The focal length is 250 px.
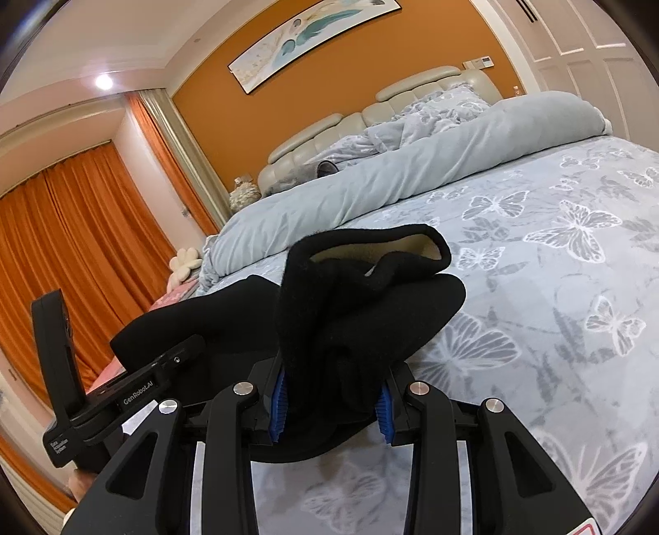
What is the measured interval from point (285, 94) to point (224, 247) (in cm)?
141.5

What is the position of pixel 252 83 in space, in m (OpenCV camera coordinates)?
(-0.660, -1.622, 1.613)

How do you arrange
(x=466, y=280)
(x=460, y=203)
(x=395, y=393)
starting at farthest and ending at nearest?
(x=460, y=203)
(x=466, y=280)
(x=395, y=393)

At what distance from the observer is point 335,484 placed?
163 mm

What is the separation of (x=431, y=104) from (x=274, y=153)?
1.200 m

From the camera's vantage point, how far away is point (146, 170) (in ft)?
5.961

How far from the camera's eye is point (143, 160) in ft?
5.721

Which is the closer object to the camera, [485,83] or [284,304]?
[284,304]

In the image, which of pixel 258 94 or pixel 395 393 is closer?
pixel 395 393

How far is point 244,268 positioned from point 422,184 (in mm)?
772

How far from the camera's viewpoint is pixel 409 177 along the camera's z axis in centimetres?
67.2

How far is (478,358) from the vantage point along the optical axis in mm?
198

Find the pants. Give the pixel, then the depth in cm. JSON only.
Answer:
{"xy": [363, 313], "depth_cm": 8.8}

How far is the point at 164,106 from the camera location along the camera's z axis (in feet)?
5.515

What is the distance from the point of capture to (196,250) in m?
2.159

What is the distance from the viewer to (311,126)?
1623mm

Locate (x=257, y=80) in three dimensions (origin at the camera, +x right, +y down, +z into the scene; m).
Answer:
(-0.612, -1.627, 1.596)

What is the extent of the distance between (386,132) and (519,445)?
4.036ft
